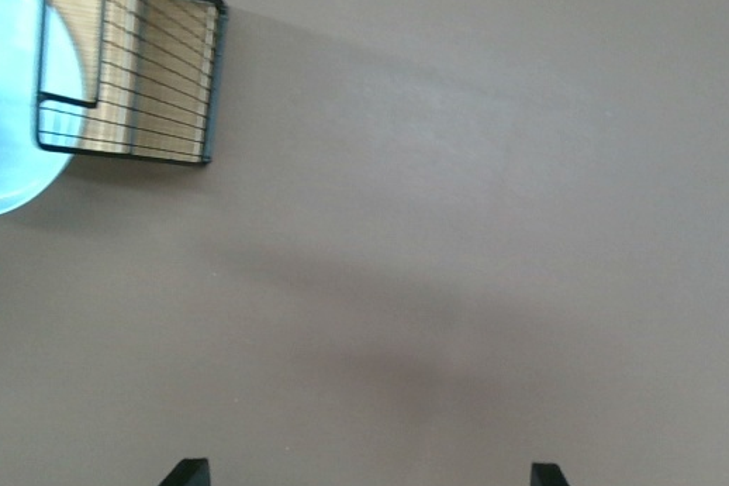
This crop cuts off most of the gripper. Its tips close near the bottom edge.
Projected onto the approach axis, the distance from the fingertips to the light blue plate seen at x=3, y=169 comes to 24.4cm.
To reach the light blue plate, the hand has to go left.
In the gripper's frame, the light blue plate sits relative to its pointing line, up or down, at 11.1cm up.
